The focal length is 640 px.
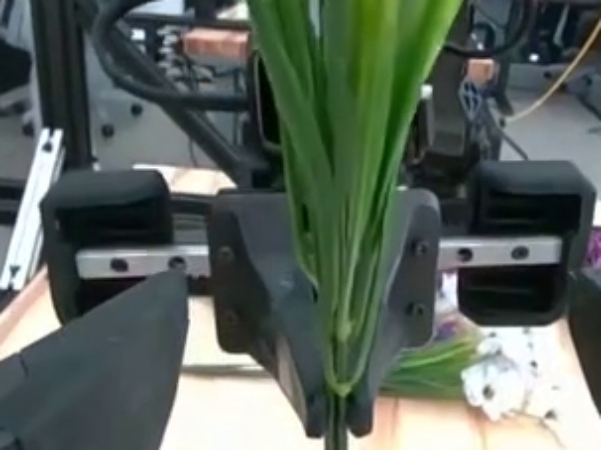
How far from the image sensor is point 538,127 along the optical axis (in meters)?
3.833

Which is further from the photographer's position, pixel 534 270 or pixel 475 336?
pixel 475 336

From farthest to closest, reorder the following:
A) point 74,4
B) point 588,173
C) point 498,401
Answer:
point 588,173, point 74,4, point 498,401

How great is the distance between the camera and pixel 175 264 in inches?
8.97

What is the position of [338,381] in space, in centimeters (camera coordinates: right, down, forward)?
(0.9, 3.6, 15.0)

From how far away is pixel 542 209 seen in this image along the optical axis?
0.710ft

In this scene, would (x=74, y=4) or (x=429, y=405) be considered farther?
(x=74, y=4)

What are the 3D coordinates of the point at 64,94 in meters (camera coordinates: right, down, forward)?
(-0.216, -0.121, 0.597)

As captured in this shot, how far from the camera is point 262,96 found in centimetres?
21.9

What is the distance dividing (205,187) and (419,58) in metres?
0.670

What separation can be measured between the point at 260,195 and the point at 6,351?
0.364 metres

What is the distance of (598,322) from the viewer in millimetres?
96

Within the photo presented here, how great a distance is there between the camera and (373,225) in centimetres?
12.6

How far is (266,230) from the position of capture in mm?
202

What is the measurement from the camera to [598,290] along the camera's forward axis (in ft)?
0.317

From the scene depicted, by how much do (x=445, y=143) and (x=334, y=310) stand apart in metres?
0.461

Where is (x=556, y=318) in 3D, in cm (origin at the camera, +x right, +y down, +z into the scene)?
(9.5, 3.4, 23.6)

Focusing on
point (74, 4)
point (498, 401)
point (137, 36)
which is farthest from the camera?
point (137, 36)

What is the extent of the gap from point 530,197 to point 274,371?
4.02 inches

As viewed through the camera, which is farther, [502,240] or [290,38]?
[502,240]

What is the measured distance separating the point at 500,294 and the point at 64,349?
193mm

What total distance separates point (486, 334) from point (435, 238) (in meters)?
0.294

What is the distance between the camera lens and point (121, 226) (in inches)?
8.97
